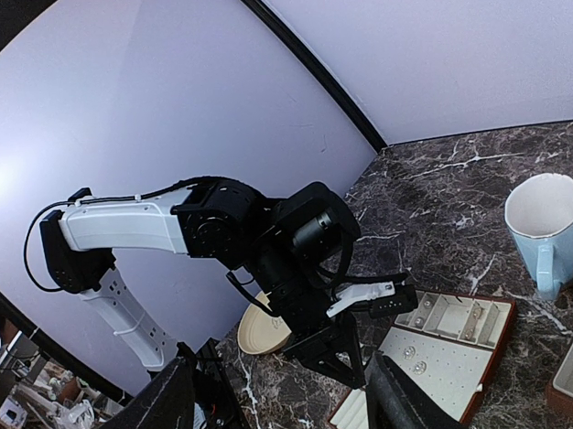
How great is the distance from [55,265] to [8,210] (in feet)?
1.29

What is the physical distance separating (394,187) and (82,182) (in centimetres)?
69.9

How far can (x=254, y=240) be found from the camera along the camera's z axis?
0.994ft

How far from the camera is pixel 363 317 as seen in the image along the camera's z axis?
452 mm

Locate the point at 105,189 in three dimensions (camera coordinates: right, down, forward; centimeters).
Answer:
(-40.8, -5.6, 62.8)

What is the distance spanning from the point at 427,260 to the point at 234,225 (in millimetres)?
310

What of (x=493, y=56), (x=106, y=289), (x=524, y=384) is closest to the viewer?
(x=524, y=384)

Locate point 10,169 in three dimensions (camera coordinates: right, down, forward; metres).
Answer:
(-0.638, -0.104, 0.524)

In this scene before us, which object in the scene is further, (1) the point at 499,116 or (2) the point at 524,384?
(1) the point at 499,116

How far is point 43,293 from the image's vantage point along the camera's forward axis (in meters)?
0.57

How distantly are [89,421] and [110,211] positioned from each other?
0.51 metres

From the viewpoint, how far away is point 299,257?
0.30 m

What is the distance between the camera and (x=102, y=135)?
617 millimetres

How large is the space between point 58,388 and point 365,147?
55.07 inches

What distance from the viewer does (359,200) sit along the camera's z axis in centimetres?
73.8

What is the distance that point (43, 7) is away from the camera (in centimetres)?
50.9

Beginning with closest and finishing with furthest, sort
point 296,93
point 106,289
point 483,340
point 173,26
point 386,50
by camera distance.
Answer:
point 483,340
point 106,289
point 386,50
point 173,26
point 296,93

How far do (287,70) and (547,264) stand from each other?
30.15 inches

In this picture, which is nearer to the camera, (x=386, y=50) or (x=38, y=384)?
(x=386, y=50)

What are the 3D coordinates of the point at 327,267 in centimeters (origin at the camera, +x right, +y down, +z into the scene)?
(8.2, 10.7, 62.3)

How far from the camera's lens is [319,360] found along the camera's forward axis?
0.31 metres

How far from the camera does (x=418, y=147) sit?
700 millimetres
